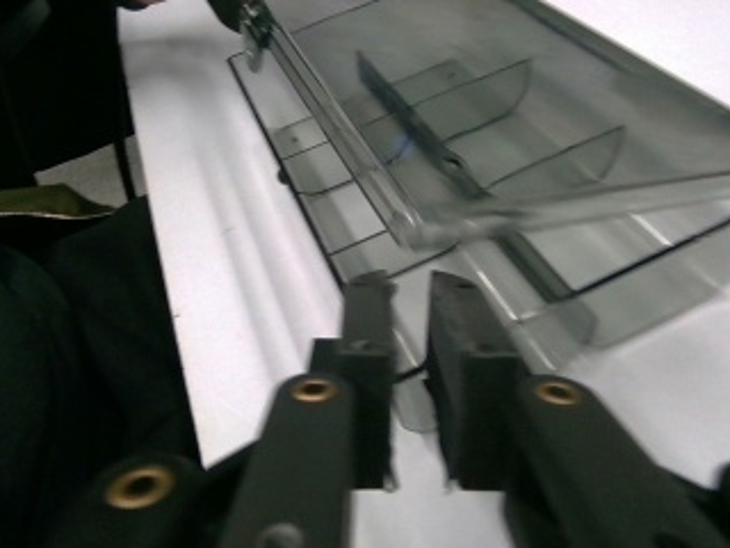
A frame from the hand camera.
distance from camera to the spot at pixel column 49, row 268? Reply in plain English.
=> It's 11.3 in away.
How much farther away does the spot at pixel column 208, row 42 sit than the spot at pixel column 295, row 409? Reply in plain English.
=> About 10.7 in.
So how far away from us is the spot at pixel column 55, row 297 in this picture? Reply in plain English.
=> 10.0 in or so.
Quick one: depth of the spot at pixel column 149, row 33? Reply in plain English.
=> The depth is 14.4 in.
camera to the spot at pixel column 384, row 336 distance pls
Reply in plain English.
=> Depth: 3.1 in.
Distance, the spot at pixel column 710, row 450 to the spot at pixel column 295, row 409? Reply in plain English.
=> 5.0 in or so.
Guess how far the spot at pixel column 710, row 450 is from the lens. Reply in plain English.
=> Its depth is about 5.2 in.
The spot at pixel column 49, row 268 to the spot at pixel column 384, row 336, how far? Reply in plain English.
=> It's about 11.1 in.
